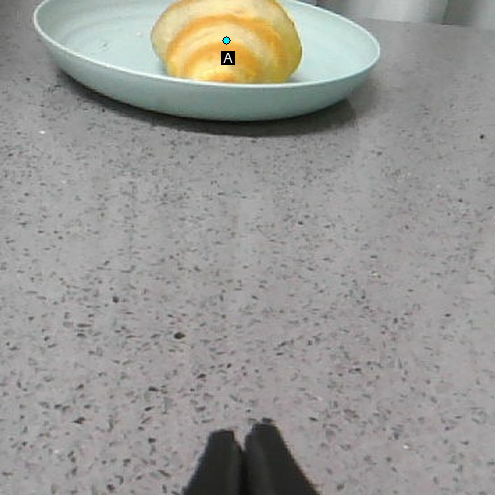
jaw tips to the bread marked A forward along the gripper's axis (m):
0.26
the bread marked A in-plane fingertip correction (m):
0.01 to the left / 0.08 up
